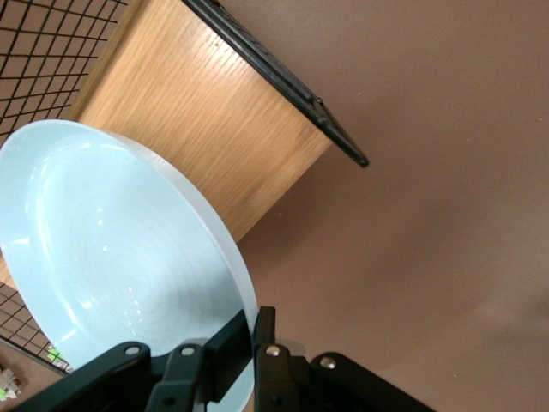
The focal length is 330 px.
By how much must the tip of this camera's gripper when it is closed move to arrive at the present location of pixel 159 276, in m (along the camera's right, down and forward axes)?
(-0.055, -0.021, 0.023)

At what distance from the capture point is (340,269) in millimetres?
457

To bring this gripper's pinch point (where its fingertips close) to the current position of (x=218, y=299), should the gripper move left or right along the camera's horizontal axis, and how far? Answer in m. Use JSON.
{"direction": "left", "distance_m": 0.019}

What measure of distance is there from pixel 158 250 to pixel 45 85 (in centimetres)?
33.8

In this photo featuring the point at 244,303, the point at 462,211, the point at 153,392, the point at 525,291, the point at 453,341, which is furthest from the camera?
the point at 453,341

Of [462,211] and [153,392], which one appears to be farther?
[462,211]

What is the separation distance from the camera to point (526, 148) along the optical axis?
382 mm

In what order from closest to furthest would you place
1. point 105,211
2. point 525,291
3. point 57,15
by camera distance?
point 105,211
point 57,15
point 525,291

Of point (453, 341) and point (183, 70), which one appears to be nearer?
point (183, 70)

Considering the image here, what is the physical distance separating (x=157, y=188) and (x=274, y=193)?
103mm

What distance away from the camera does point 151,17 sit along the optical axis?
0.660ft

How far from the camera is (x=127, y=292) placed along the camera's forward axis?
202 mm

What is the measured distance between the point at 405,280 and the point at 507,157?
19.8cm

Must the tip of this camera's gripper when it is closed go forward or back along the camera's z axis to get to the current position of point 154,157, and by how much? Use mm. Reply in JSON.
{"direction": "back", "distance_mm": 24}

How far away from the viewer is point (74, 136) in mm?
158

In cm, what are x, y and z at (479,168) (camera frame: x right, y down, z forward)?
(24.1, -4.6, 39.3)

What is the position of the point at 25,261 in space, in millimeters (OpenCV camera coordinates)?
(-155, 33, 202)

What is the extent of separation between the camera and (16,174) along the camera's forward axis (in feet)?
0.576

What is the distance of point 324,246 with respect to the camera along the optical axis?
44.4 cm

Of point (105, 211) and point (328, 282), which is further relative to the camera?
point (328, 282)

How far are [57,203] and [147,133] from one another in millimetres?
74

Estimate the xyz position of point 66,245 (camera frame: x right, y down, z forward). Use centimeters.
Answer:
(-12.9, 2.4, 20.2)

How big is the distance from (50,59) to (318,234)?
377 mm

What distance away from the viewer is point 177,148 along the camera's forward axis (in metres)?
0.235

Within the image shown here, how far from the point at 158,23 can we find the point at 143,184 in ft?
0.361

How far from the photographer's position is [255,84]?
0.215 m

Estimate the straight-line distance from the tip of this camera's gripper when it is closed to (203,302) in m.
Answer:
0.032
